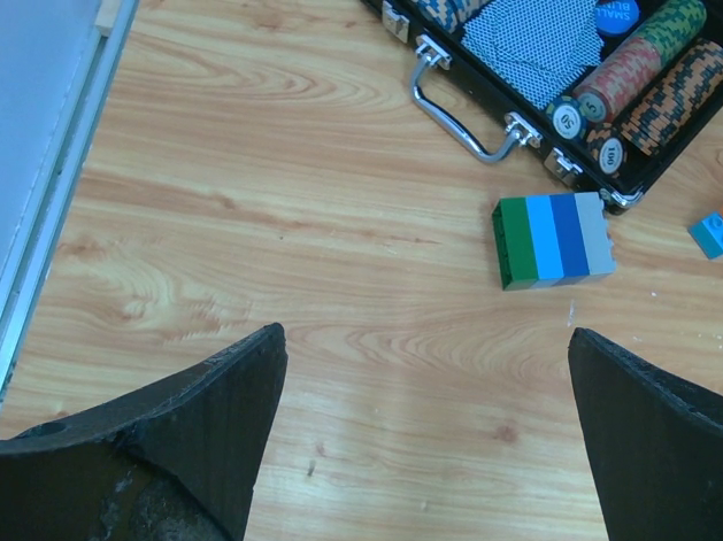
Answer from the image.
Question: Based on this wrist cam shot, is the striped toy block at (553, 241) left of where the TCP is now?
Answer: no

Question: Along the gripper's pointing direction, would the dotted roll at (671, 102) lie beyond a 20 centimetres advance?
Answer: yes

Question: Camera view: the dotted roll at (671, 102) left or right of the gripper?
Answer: right

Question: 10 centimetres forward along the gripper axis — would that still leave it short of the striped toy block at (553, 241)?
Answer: yes

